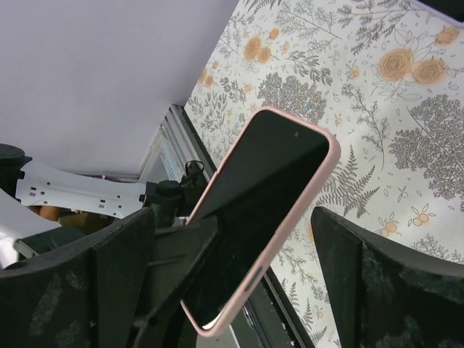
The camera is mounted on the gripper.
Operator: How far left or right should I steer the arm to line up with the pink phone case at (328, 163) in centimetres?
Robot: 5.4 right
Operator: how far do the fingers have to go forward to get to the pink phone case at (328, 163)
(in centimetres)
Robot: 2.6
